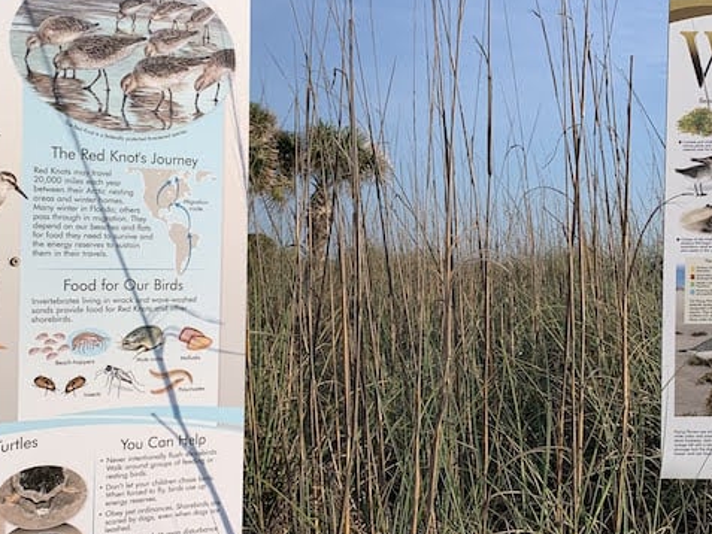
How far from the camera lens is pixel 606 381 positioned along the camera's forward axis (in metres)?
2.81

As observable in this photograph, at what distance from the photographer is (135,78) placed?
134 centimetres

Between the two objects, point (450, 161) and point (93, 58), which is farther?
point (450, 161)

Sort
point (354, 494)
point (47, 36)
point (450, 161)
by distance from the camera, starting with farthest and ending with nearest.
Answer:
point (354, 494)
point (450, 161)
point (47, 36)

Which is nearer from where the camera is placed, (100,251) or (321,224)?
(100,251)

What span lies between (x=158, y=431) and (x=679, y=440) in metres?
1.18

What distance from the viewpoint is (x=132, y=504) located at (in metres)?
1.33

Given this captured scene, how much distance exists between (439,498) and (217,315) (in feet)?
2.91

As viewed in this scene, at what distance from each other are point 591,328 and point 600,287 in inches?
14.2

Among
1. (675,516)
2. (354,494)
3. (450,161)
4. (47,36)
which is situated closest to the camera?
(47,36)

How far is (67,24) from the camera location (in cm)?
131

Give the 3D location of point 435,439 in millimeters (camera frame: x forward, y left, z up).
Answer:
(1519, -124, -272)

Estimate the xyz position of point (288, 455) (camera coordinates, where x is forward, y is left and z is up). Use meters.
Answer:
(2.00, 0.14, -0.39)

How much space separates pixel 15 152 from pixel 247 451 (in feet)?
4.15

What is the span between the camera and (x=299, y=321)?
7.05ft

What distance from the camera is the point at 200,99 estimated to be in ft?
4.56

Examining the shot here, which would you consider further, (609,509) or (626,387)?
(609,509)

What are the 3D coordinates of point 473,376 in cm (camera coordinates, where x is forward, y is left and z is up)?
(247, -30, -28)

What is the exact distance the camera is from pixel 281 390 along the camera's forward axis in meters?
2.40

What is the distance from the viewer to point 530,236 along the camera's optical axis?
11.4 ft

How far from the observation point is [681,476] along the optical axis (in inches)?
79.6

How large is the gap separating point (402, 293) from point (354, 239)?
0.95 meters

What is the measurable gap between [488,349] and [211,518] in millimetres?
655
